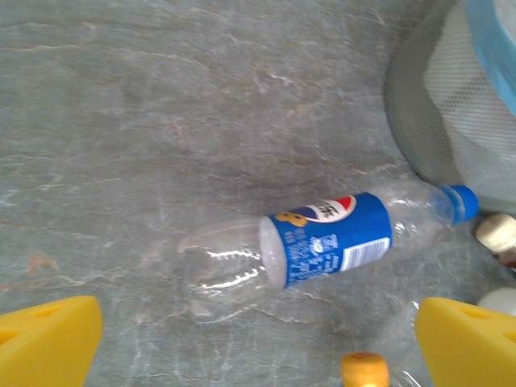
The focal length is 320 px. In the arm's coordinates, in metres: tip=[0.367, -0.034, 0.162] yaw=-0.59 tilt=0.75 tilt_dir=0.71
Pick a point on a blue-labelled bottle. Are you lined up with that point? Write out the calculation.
Blue-labelled bottle: at (326, 243)
Spot straight below the gripper: (213, 292)
Error right in the image ≈ 0.063 m
Error up in the image ≈ 0.031 m
Image right, in the arm's axes = (cos(yaw), sin(yaw)) = (cos(-0.59), sin(-0.59)) = (0.831, -0.556)
Image up, in the arm's axes = (-sin(yaw), cos(yaw)) = (0.556, 0.831)
Move = error right · image right + error up · image up = 0.063 · (0.831, -0.556) + 0.031 · (0.556, 0.831) = (0.070, -0.009) m
Goal = tip + move = (0.367, -0.034) + (0.070, -0.009) = (0.437, -0.043) m
Distance to move = √(0.070² + (-0.009)²) = 0.071 m
Lined up (within 0.02 m)? 0.071 ≥ 0.02, so no
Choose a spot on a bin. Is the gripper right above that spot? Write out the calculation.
Bin: at (439, 122)
Spot straight below the gripper: (213, 292)
Error right in the image ≈ 0.171 m
Error up in the image ≈ 0.129 m
Image right, in the arm's axes = (cos(yaw), sin(yaw)) = (cos(-0.59), sin(-0.59)) = (0.831, -0.556)
Image up, in the arm's axes = (-sin(yaw), cos(yaw)) = (0.556, 0.831)
Move = error right · image right + error up · image up = 0.171 · (0.831, -0.556) + 0.129 · (0.556, 0.831) = (0.214, 0.012) m
Goal = tip + move = (0.367, -0.034) + (0.214, 0.012) = (0.581, -0.022) m
Distance to move = √(0.214² + 0.012²) = 0.214 m
Lined up (within 0.02 m)? 0.214 ≥ 0.02, so no
